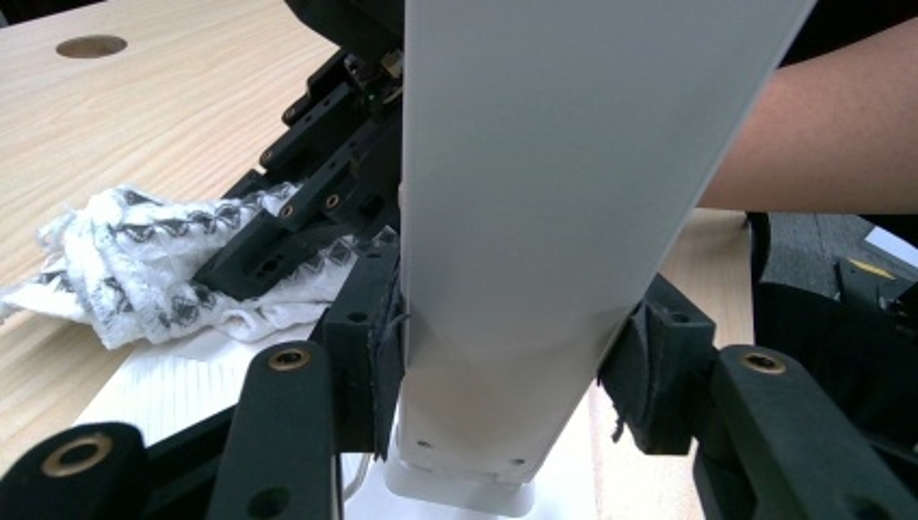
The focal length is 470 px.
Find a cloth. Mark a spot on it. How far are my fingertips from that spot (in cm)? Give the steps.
Where the fingertips would meet: pixel (499, 291), depth ≈ 11.4 cm
Cloth: pixel (128, 245), depth ≈ 15.3 cm
Forward = object depth - fingertip depth = 15.3 - 11.4 = 3.9 cm
Right of the fingertips ≈ -11.8 cm
Down from the fingertips ≈ -1.2 cm
Total distance = √(forward² + right² + down²) = √(3.9² + (-11.8)² + (-1.2)²) = 12.5 cm
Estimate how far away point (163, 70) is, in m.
0.366
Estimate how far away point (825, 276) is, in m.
1.398
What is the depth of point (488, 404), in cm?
10.1
